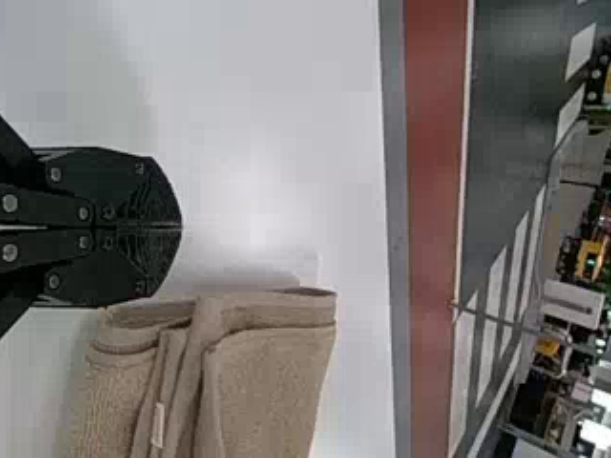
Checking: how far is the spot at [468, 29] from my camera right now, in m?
2.552 m
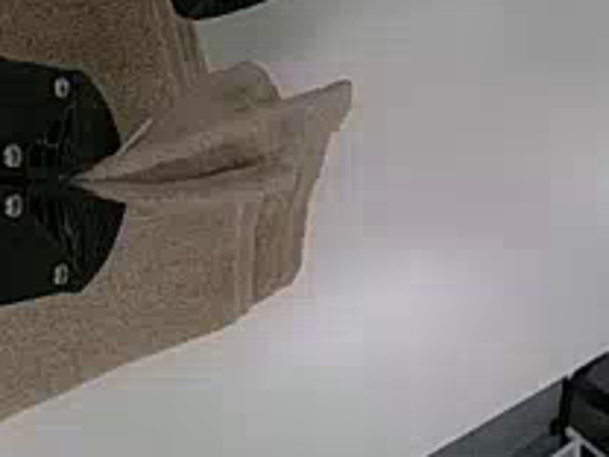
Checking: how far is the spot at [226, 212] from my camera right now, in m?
0.310 m
